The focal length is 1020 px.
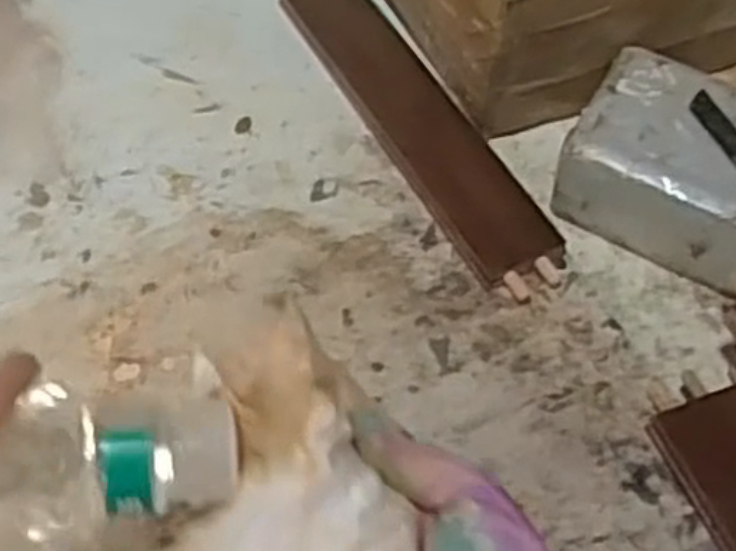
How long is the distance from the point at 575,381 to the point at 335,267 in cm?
14.2

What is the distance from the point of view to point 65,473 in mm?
401

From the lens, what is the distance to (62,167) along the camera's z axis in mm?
593

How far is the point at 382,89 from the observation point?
62.3cm

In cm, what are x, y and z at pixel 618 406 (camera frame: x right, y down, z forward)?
(12.7, 6.6, 52.8)

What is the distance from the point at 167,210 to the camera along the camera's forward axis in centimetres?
58.1

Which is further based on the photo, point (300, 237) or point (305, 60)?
point (305, 60)

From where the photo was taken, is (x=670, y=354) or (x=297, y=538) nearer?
(x=297, y=538)

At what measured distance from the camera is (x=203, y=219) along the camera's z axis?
58.0 cm

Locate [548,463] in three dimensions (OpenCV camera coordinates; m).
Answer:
(0.088, 0.091, 0.507)

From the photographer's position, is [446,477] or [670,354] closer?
[446,477]

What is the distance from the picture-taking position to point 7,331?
532 mm

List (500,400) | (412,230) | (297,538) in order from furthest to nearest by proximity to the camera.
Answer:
1. (412,230)
2. (500,400)
3. (297,538)

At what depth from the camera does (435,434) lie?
510mm

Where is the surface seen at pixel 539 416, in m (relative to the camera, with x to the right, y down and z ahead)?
(0.087, 0.070, 0.524)

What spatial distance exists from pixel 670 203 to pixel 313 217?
0.199m

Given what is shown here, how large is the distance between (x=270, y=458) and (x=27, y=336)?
20.4cm

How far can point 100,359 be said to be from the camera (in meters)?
0.527

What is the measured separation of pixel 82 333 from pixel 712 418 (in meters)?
0.319

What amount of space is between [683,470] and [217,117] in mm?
331

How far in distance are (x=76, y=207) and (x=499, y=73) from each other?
0.253 m

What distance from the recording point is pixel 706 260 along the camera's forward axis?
0.564m

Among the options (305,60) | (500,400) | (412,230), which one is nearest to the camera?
(500,400)
